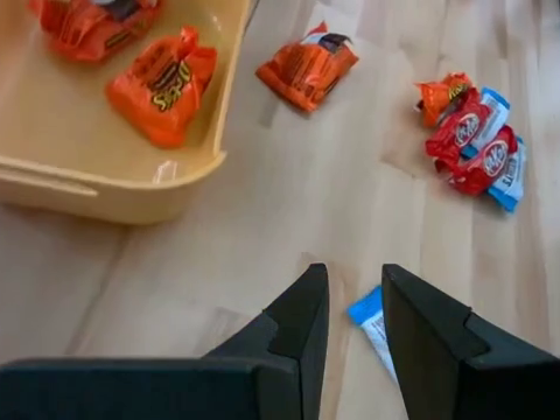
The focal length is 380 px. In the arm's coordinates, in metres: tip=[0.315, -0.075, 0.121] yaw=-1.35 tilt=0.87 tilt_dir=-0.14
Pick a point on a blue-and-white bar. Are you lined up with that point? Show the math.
Blue-and-white bar: pixel (368, 321)
Going straight down, the gripper lands at: (256, 336)
Offset right in the picture ≈ 0.067 m
Offset up in the picture ≈ 0.012 m
Picture right, in the arm's axes = (cos(yaw), sin(yaw)) = (cos(-1.35), sin(-1.35)) = (0.219, -0.976)
Picture up, in the arm's axes = (-sin(yaw), cos(yaw)) = (0.976, 0.219)
Move = offset right × picture right + offset up × picture up = 0.067 × (0.219, -0.976) + 0.012 × (0.976, 0.219) = (0.026, -0.063) m
New position = tip + move = (0.315, -0.075) + (0.026, -0.063) = (0.341, -0.138) m
Distance to move = √(0.026² + (-0.063)²) = 0.068 m
Lined up (within 0.02 m)? 0.068 ≥ 0.02, so no
